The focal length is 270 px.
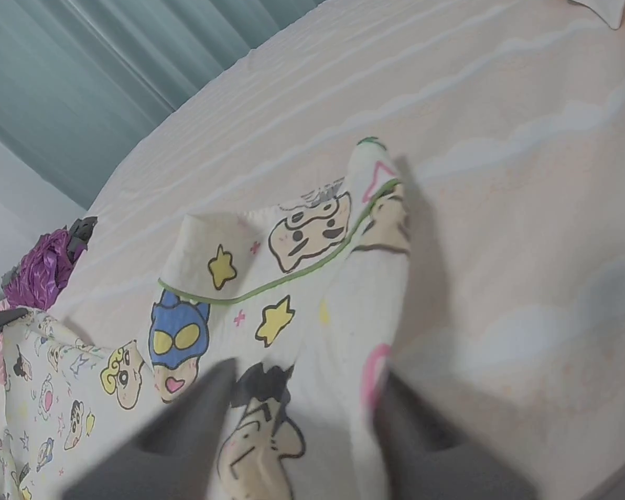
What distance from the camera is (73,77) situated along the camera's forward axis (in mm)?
1049

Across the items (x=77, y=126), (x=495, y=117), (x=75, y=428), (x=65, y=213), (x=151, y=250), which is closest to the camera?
(x=495, y=117)

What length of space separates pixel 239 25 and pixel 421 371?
56.70 inches

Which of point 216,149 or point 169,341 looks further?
point 216,149

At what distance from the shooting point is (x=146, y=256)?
24.9 centimetres

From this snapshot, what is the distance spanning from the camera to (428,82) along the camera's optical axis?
150mm

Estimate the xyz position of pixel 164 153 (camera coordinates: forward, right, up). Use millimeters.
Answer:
(535, -333, 214)

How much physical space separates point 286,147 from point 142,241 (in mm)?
207

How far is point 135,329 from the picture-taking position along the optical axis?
0.186m

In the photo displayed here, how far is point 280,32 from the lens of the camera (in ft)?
2.339

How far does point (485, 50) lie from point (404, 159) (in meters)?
0.110

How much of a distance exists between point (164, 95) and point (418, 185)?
5.408 feet

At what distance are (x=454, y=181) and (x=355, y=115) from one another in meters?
0.100

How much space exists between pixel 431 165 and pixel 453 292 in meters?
0.062

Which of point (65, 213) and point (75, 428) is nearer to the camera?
point (75, 428)

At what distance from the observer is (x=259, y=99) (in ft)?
1.083

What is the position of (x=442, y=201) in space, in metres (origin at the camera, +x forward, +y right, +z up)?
(0.105, 0.053, 0.019)

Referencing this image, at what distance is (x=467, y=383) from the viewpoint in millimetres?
70

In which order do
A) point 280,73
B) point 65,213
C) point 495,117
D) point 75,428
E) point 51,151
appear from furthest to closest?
point 65,213
point 51,151
point 280,73
point 75,428
point 495,117

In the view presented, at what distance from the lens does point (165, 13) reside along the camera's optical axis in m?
0.879

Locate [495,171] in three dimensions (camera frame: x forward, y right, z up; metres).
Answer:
(0.097, 0.075, 0.030)

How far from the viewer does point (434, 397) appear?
0.077 meters

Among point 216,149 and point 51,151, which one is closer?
point 216,149
